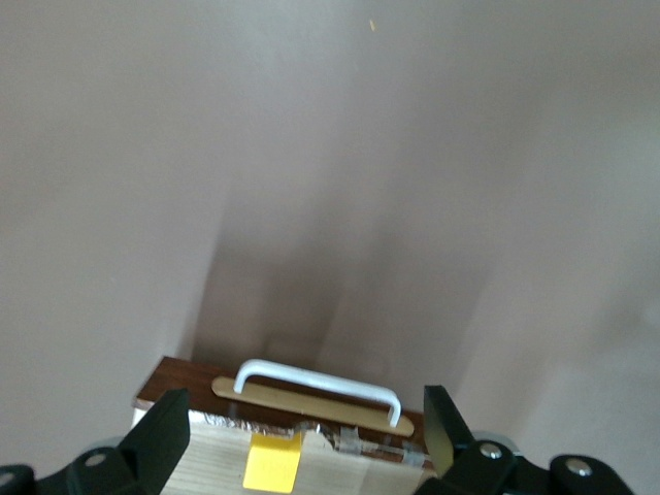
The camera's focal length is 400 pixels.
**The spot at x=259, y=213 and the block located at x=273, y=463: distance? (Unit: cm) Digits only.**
27.1

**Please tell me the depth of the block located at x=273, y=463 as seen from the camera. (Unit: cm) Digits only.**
37.8

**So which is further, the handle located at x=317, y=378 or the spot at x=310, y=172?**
spot at x=310, y=172

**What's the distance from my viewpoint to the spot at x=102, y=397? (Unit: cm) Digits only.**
53.7

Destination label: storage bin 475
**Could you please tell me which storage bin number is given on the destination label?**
Bin 475

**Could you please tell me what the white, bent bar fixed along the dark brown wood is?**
A handle

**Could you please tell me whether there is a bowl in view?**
No, there is no bowl in view.

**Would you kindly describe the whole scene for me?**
Two black gripper fingers reach in from the bottom corners, on either side of an item with a dark brown wooden strip along its edge. A white handle and a flat, light tan strip with rounded ends are on the brown wood, and a yellow piece sits below them. The rest of the view is a plain, pale grey surface with soft shadows and reflections.

